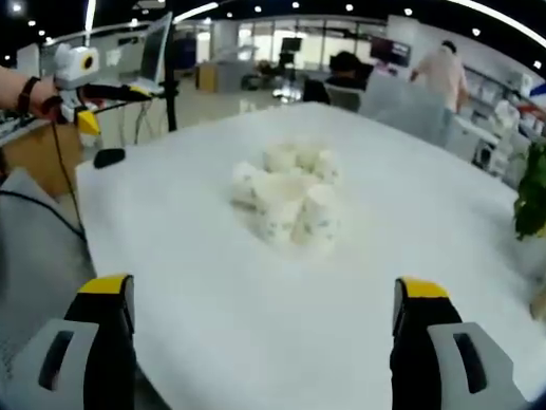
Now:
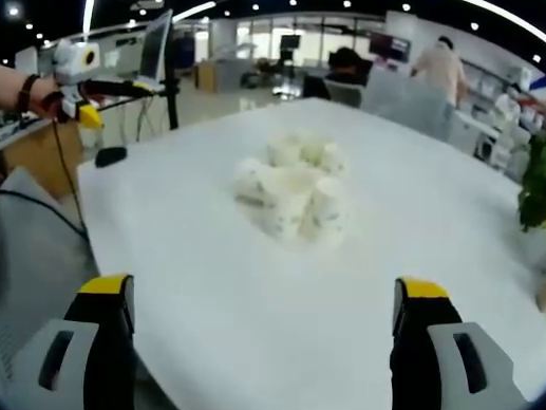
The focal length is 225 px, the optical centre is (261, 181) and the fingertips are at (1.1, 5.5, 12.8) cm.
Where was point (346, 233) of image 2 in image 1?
[338, 240]
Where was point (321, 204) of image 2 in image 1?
[312, 211]
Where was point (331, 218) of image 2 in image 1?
[322, 225]
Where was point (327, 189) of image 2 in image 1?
[318, 197]
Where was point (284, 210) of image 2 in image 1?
[276, 217]
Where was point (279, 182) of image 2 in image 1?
[272, 188]
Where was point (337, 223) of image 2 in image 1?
[328, 231]
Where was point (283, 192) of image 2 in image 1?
[276, 198]
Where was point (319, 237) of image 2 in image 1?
[311, 243]
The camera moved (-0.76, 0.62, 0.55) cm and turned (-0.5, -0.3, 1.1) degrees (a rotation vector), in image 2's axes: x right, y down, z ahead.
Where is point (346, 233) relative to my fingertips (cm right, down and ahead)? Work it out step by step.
Same point in image 1: (338, 240)
Lens distortion: small
Without the rotation = (338, 240) rotated by (0.5, 0.3, -1.1) degrees = (340, 237)
Shift in x = 340 - 346 = -6 px, too small to triangulate
Estimated depth: about 33.0 cm
Right of the camera: about 13.5 cm
Down from the camera: about 8.1 cm
Offset = (right, down, depth) - fingertips = (13.5, 8.1, 33.0) - (1.1, 5.5, 12.8) = (12.4, 2.6, 20.2) cm
Between the fingers? no
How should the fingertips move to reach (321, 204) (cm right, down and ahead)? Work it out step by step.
Same point in image 1: (312, 211)
Lens distortion: small
Without the rotation = (312, 211) rotated by (0.5, 0.3, -1.1) degrees = (314, 208)
Shift in x = 314 - 321 = -7 px, too small to triangulate
Estimated depth: about 28.3 cm
Right of the camera: about 7.8 cm
Down from the camera: about 3.0 cm
Offset = (right, down, depth) - fingertips = (7.8, 3.0, 28.3) - (1.1, 5.5, 12.8) = (6.7, -2.5, 15.5) cm
Between the fingers? no
